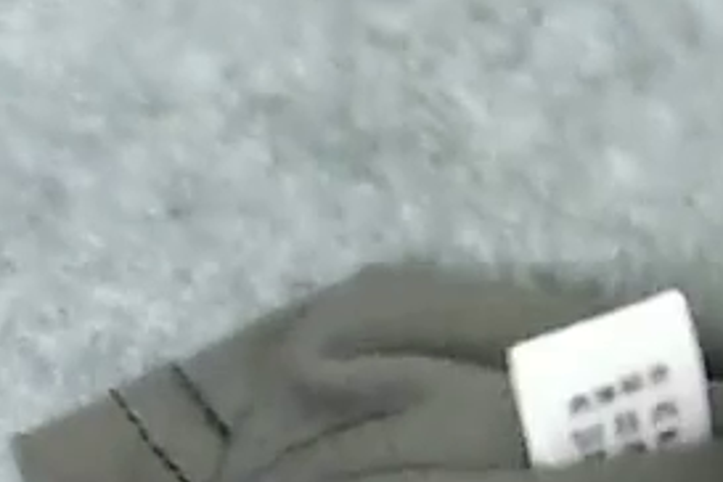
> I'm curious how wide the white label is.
19 millimeters.
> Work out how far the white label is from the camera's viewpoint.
121 millimeters.
